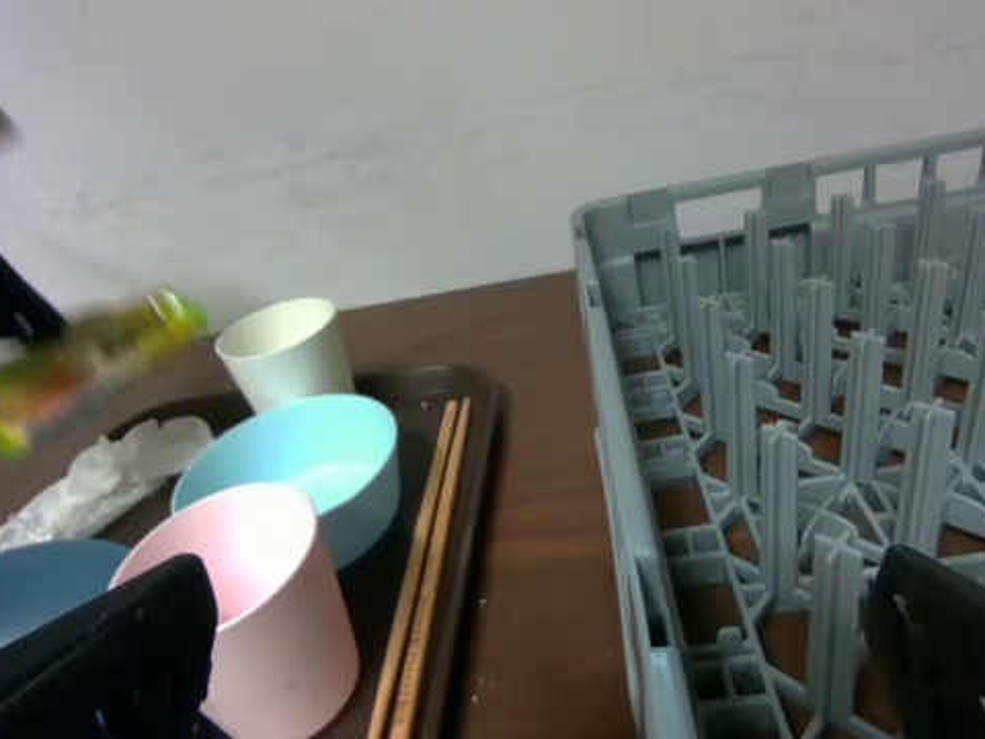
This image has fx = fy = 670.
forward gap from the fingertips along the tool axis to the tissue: 279 mm
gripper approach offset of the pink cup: 92 mm
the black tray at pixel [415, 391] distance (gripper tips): 390 mm
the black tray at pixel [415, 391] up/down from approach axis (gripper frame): down by 142 mm
